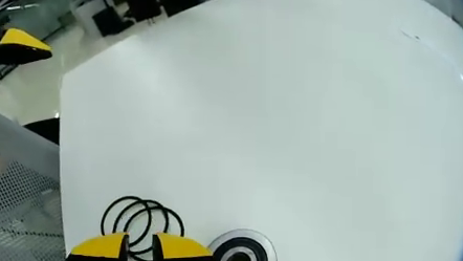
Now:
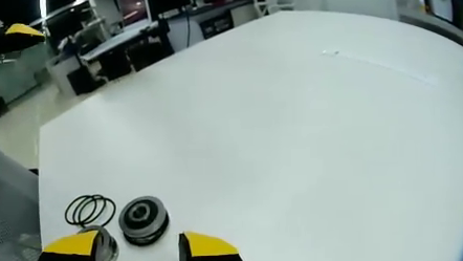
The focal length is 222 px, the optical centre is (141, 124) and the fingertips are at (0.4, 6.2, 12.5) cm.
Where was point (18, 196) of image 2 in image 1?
[32, 170]
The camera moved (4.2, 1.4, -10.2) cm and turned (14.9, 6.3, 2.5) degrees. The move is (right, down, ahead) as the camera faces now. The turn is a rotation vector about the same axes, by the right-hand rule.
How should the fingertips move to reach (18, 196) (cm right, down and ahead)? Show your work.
Same point in image 1: (32, 170)
Lens distortion: too large to triangulate
Depth by eye ≈ 28.6 cm
Right of the camera ≈ -18.6 cm
Down from the camera ≈ 10.9 cm
Offset = (right, down, depth) - fingertips = (-18.6, 10.9, 28.6) - (0.4, 6.2, 12.5) = (-19.0, 4.7, 16.1) cm
Would the fingertips close on that exact spot? no
